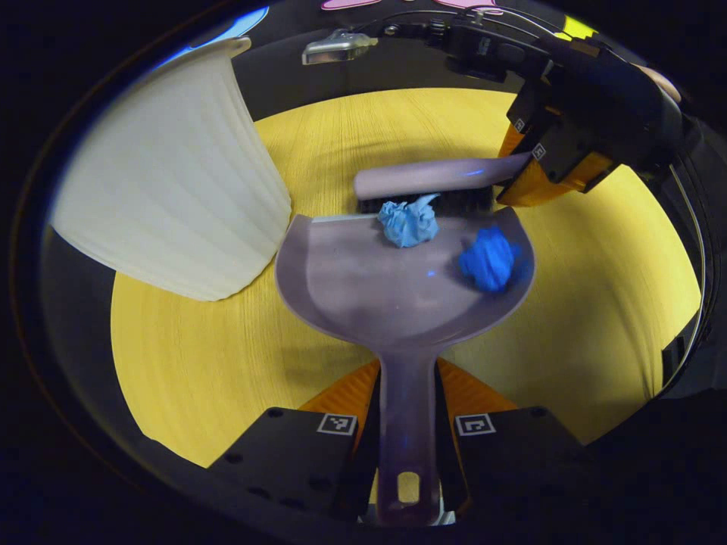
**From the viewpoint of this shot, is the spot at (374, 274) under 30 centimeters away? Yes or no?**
Yes.

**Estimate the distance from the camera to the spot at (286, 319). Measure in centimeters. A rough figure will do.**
22 centimeters.

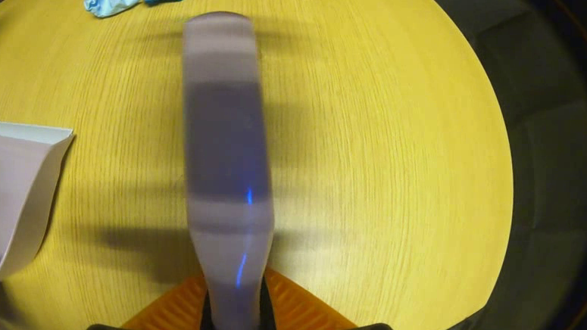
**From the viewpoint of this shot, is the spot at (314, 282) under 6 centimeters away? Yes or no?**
No.

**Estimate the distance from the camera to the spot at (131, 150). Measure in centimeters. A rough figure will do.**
12 centimeters.

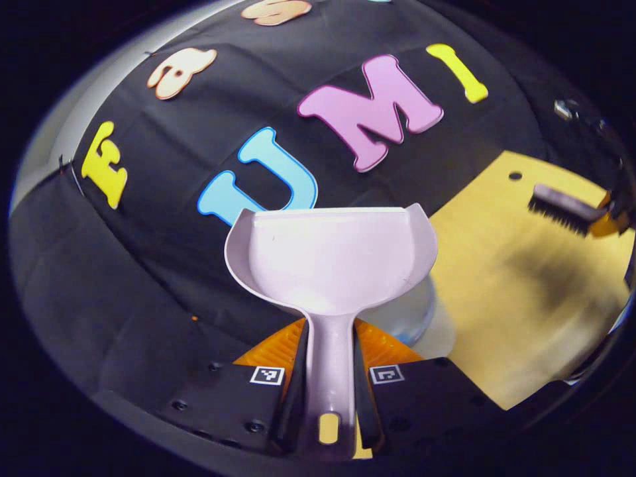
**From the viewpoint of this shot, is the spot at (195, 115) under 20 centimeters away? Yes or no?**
No.

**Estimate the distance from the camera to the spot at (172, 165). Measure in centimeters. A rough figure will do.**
35 centimeters.

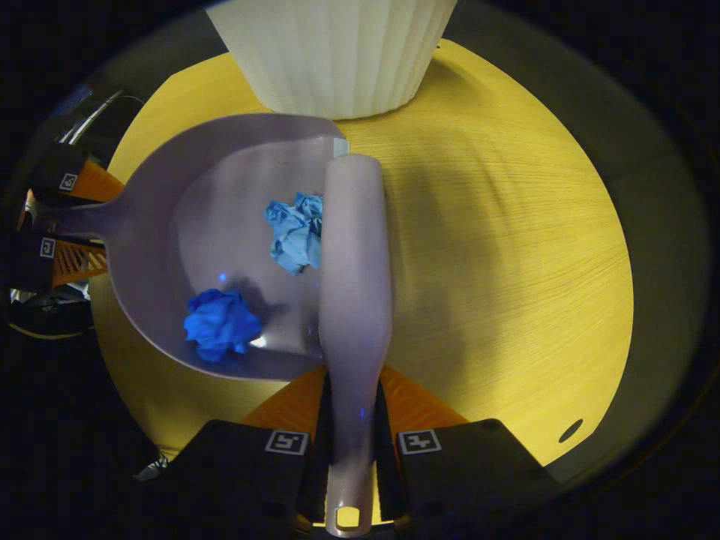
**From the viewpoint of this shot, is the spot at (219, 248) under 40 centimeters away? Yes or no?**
Yes.

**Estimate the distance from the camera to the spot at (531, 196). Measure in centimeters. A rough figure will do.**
20 centimeters.

